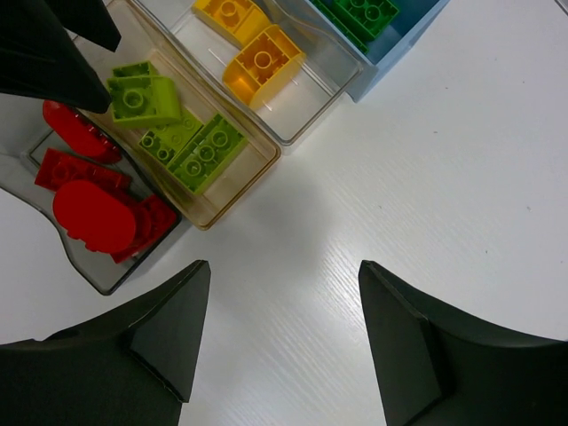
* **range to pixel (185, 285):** 11.4 centimetres
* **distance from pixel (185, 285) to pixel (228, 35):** 24.8 centimetres
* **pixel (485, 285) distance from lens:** 31.1 centimetres
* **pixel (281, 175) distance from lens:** 30.7 centimetres
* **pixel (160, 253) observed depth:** 30.4 centimetres
